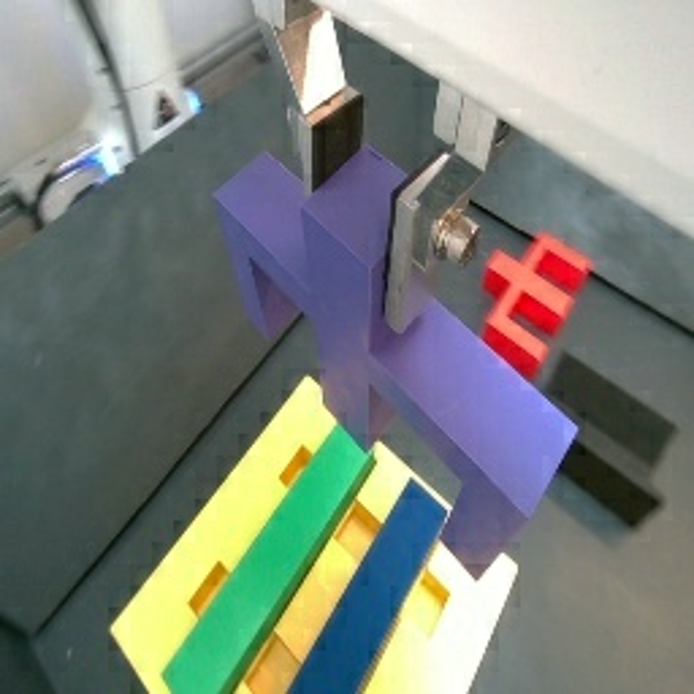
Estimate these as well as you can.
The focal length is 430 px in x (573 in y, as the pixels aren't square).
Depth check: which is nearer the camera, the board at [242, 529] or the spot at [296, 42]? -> The spot at [296, 42].
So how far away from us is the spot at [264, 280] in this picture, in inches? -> 9.0 inches.
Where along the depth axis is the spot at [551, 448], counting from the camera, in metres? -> 0.143 metres.
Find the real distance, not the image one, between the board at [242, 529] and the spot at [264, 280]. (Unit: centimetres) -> 19.7 centimetres.
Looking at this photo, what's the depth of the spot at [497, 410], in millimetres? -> 150 millimetres.
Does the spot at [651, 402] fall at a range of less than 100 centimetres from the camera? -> Yep.
